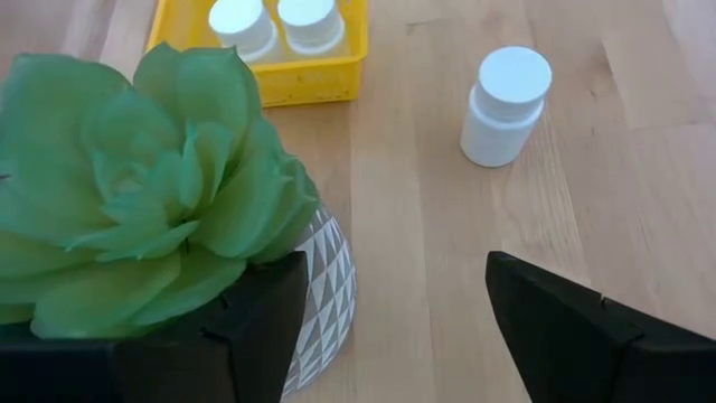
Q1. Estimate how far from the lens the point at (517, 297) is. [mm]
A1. 88 millimeters

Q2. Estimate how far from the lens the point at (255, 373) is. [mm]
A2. 70 millimeters

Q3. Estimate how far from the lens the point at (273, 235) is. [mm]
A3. 92 millimeters

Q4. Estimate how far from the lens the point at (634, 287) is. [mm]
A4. 205 millimeters

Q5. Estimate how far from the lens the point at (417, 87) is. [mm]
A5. 272 millimeters

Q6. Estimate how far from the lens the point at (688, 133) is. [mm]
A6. 231 millimeters

